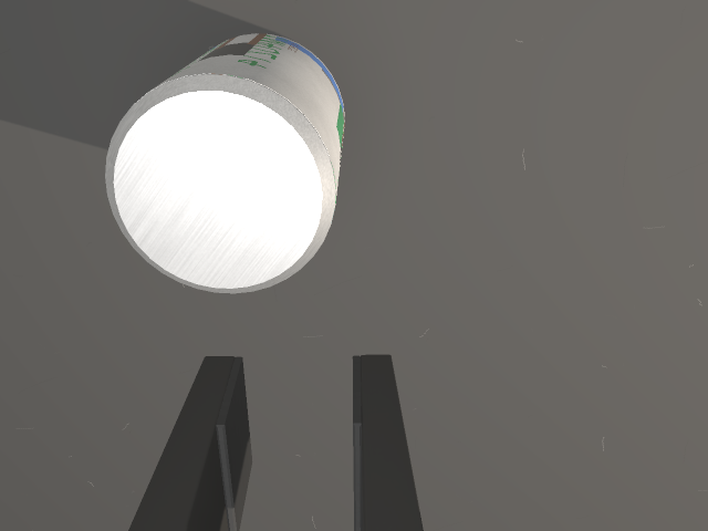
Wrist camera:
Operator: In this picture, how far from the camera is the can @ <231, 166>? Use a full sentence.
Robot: In camera coordinates, the can @ <231, 166> has a depth of 20.9cm.
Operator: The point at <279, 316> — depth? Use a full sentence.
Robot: Looking through the camera, the point at <279, 316> is about 35.8cm away.
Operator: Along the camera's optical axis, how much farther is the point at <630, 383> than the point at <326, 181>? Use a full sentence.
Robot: The point at <630, 383> is farther from the camera than the point at <326, 181> by 16.1cm.
